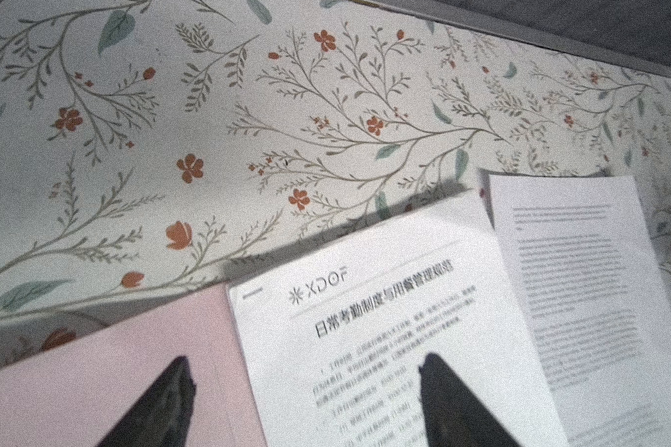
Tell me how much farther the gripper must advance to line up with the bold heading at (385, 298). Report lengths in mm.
113
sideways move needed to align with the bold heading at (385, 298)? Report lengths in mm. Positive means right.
+58
